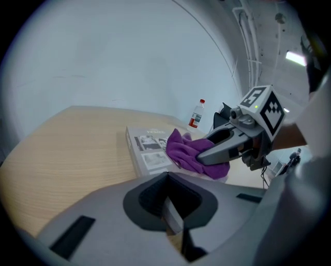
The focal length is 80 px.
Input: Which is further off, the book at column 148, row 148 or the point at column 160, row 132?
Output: Looks like the point at column 160, row 132.
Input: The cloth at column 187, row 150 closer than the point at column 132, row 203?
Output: No
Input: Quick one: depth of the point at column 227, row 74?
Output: About 1.169 meters.
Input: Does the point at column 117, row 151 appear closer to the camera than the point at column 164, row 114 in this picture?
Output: Yes
